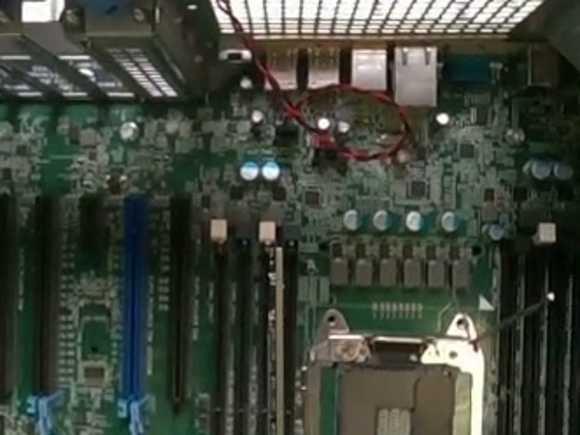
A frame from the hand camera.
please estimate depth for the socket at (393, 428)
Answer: Somewhere near 12.1 in.
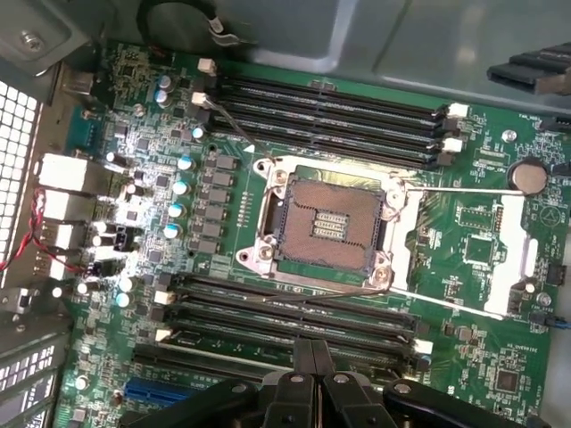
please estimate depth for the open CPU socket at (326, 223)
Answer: Somewhere near 8.4 in.
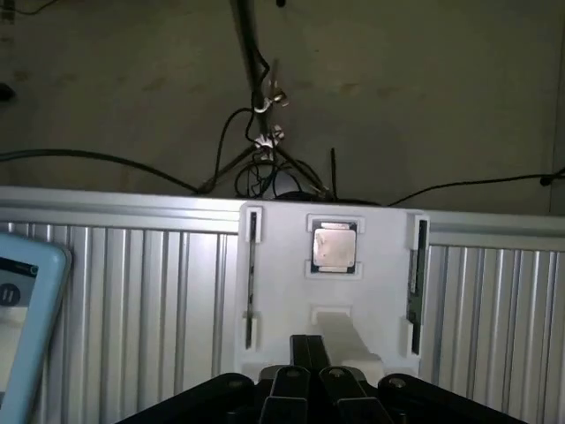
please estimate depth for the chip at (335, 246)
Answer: Somewhere near 13.8 in.
